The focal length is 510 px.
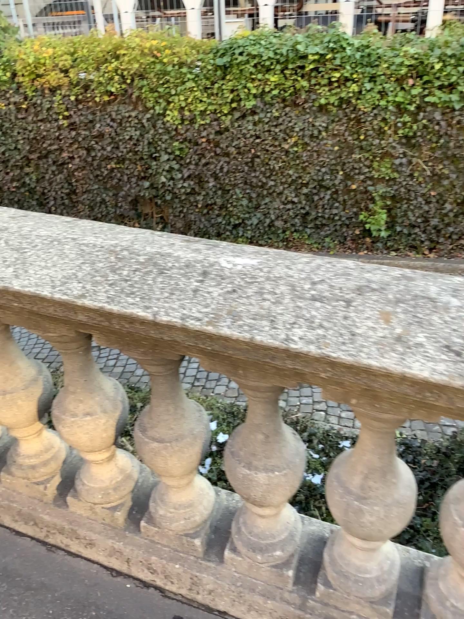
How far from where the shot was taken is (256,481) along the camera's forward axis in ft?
3.94

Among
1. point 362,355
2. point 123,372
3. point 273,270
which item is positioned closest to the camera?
point 362,355

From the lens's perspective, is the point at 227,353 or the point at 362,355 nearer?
the point at 362,355

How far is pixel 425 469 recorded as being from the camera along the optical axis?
2842 mm

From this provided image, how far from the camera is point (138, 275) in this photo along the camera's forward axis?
100cm

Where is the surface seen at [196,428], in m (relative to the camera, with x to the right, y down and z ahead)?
(-0.09, 0.33, 1.35)

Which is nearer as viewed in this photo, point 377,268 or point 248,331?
point 248,331

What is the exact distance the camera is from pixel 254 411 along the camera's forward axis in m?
1.16

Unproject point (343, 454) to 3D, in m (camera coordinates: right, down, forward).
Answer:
(0.25, 0.34, 1.15)

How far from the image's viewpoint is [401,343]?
0.81m

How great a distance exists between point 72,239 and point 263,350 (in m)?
0.54

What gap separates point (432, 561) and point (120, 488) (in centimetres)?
87

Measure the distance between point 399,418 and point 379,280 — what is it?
260 mm

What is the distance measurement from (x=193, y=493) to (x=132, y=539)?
250mm

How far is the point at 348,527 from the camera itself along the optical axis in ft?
3.78

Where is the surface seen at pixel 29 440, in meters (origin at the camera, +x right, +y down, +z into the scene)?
(-0.62, 0.42, 1.56)

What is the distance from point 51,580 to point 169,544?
415 millimetres

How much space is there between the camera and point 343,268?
1.00 meters

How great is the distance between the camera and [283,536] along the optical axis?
1373mm

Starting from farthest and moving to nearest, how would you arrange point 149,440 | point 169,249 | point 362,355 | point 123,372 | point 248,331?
point 123,372 → point 149,440 → point 169,249 → point 248,331 → point 362,355

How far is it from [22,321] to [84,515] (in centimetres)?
70

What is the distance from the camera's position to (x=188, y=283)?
98 cm

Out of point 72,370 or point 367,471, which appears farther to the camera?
point 72,370
